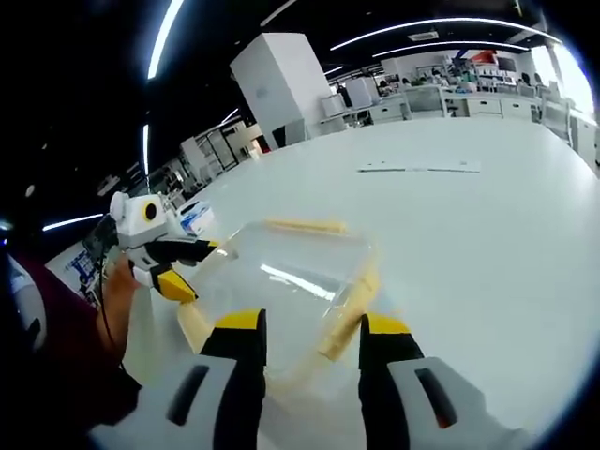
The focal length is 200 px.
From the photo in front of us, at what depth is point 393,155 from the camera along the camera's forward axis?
18.82 inches

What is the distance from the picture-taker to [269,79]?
2460 mm

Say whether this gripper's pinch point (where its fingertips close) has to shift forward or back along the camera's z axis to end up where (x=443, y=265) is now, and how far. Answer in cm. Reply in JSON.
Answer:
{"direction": "forward", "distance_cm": 5.5}

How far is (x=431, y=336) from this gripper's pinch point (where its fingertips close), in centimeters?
10.1

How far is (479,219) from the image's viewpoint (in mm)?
200

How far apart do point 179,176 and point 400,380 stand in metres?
6.53

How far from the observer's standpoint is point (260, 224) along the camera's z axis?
24.8 centimetres

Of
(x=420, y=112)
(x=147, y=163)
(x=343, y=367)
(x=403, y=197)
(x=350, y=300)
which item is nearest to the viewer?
(x=350, y=300)

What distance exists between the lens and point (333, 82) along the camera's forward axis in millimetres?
4643

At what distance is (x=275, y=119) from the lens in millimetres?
2974

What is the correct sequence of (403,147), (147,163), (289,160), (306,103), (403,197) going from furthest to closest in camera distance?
(147,163), (306,103), (289,160), (403,147), (403,197)

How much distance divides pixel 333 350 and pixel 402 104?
97.45 inches

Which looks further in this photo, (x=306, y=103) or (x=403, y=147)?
(x=306, y=103)

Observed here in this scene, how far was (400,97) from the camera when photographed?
1.78 m

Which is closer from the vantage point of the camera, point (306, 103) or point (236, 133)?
point (306, 103)

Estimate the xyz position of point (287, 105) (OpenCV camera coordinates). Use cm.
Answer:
(-39.5, -193.5, 265.9)

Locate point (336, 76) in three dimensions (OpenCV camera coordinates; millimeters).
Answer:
(701, -4557, 4609)

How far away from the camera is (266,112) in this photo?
2968mm

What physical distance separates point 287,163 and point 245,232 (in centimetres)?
68.7

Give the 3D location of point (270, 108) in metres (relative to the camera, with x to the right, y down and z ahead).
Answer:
(-0.713, -2.048, 2.864)

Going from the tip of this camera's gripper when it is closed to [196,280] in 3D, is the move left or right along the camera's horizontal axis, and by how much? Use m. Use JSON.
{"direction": "left", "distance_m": 0.155}

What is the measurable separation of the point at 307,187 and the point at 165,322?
0.47 metres

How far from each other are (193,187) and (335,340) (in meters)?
6.01

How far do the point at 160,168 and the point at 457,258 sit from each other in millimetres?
6721

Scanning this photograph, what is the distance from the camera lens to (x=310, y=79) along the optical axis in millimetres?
2661

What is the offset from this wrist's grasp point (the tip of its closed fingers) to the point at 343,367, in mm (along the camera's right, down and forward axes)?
(16, 68, 18)

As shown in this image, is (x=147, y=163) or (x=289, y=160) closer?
(x=289, y=160)
